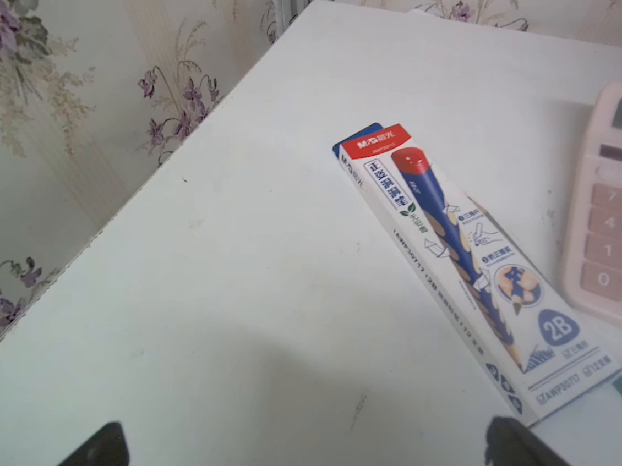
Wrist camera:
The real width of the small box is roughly 5.3 cm.
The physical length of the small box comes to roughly 18.4 cm.
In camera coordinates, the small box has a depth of 17.5 cm.
